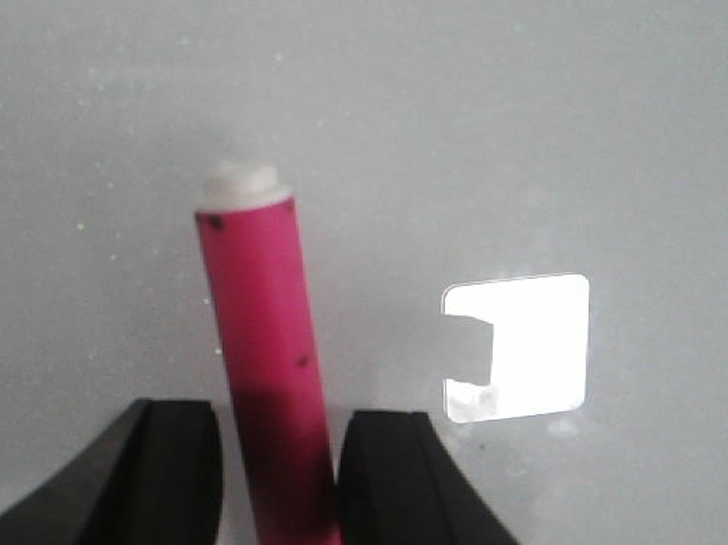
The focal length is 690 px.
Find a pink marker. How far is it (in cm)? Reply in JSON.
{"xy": [247, 211], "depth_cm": 9.5}
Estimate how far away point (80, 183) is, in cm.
10.3
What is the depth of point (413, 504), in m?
0.090
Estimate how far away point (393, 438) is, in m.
0.104
